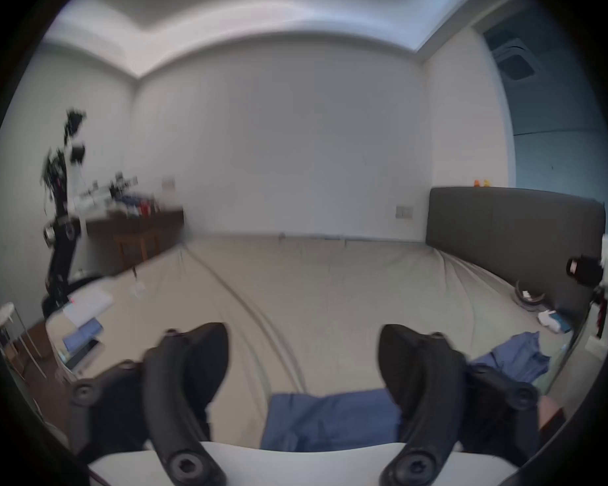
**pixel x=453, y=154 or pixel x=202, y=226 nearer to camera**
Pixel x=453, y=154

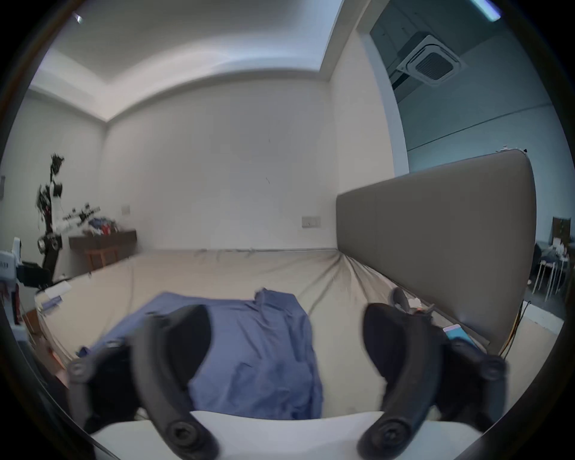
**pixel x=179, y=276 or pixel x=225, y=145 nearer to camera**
Pixel x=179, y=276

